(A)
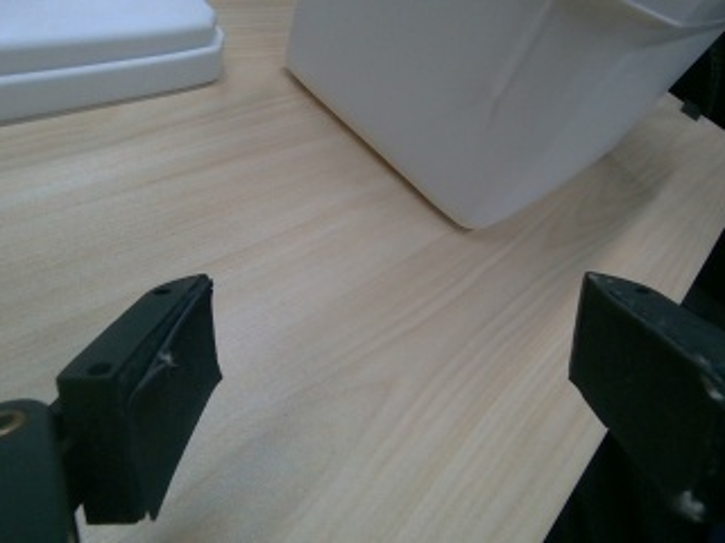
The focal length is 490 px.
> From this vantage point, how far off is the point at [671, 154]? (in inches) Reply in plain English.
Roughly 17 inches.
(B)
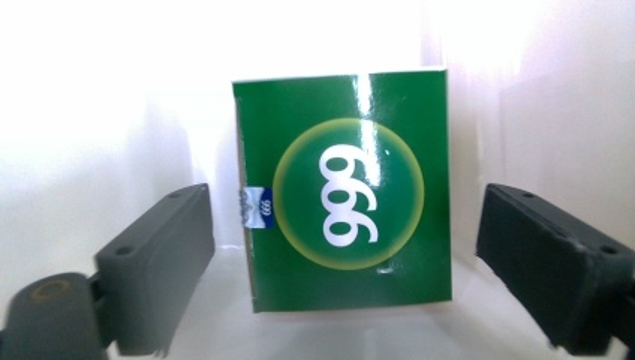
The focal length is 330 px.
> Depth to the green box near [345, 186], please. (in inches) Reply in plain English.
It's about 5 inches away.
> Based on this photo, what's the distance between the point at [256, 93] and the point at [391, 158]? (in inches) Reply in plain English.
I get 2 inches.
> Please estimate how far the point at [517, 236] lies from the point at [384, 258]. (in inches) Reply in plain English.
Close to 2 inches.
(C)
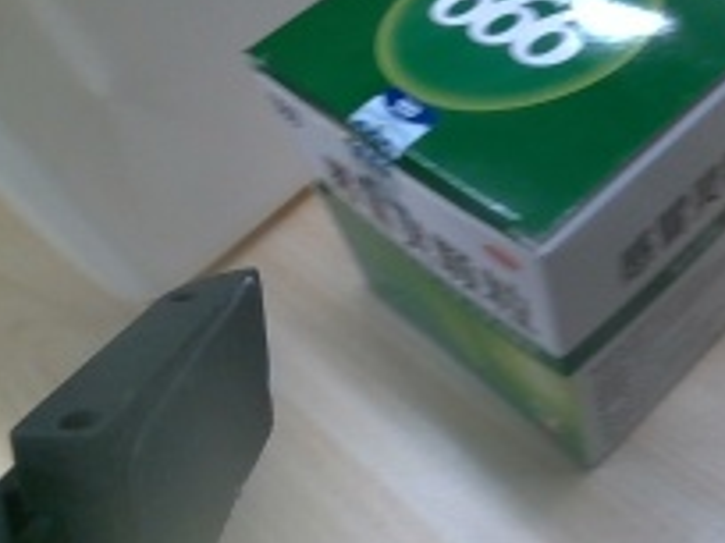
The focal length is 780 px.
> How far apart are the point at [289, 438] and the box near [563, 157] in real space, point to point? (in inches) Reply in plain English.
My estimate is 4 inches.
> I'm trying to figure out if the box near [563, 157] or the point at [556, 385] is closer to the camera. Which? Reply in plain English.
That would be the box near [563, 157].
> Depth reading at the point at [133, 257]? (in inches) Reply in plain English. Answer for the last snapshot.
It's roughly 9 inches from the lens.
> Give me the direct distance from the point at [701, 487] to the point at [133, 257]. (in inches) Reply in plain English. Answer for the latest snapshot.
Approximately 6 inches.
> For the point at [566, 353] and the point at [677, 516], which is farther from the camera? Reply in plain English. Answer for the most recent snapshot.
The point at [677, 516], I'd say.
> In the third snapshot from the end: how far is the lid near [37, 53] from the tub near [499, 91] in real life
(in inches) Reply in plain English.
Straight line: 8 inches.
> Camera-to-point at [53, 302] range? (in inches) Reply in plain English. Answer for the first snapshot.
The point at [53, 302] sits about 7 inches away.
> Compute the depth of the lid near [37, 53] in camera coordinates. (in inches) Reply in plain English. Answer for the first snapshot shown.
The depth is 8 inches.
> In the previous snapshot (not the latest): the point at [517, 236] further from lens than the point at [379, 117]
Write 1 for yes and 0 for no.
0
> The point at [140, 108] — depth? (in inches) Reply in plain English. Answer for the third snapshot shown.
It's about 8 inches away.
